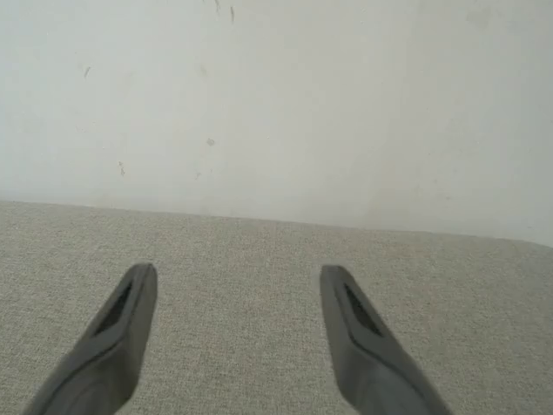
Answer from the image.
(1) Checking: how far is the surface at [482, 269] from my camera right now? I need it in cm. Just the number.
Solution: 42.0
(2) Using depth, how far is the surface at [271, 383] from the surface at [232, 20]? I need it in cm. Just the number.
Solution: 38.2
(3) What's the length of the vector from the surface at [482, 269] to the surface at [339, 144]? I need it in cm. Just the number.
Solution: 21.8
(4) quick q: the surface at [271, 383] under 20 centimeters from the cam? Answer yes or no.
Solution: No.
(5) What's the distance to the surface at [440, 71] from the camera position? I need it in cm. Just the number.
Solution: 49.5
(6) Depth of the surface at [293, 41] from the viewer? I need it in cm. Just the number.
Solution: 48.5
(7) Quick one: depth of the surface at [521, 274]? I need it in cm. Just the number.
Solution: 42.3
